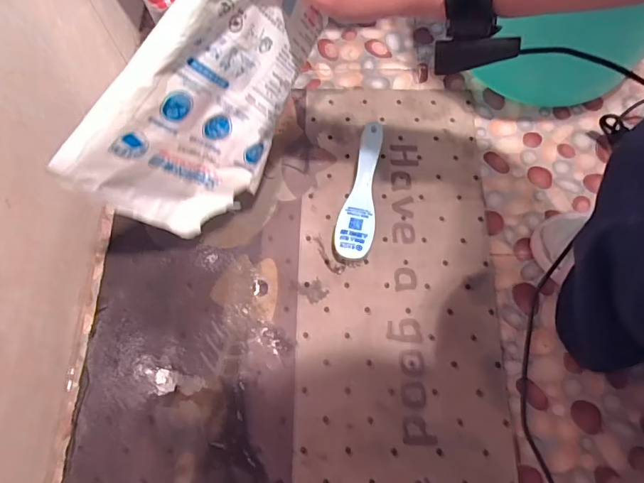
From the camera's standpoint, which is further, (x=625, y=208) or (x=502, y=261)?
(x=502, y=261)

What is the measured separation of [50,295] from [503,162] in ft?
1.950

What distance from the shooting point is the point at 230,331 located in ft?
1.751

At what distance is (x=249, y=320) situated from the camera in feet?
1.762

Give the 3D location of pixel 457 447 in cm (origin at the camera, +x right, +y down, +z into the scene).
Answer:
(14.8, 22.4, 48.2)

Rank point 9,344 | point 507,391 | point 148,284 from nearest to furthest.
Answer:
1. point 9,344
2. point 507,391
3. point 148,284

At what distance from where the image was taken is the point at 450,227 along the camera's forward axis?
572 mm

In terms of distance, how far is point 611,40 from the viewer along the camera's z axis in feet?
1.803

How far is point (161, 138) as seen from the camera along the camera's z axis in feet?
1.334

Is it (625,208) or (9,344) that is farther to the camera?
(9,344)

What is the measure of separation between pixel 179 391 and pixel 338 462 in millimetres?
196

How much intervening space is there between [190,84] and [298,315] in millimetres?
285

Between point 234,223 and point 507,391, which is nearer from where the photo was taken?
point 507,391

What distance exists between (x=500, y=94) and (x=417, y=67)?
0.131 metres

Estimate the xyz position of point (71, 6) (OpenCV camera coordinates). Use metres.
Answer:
(-0.301, -0.283, 0.531)

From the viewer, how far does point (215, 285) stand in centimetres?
55.2

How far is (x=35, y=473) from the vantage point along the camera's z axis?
0.470 m

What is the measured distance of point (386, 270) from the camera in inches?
21.70

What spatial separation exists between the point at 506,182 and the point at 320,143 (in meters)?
0.261

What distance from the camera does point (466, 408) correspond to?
0.495 m

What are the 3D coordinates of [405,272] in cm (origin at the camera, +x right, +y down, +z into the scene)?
(10.4, 3.8, 54.8)

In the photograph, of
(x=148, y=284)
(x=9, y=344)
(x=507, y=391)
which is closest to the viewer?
(x=9, y=344)

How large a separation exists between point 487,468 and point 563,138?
0.454 m
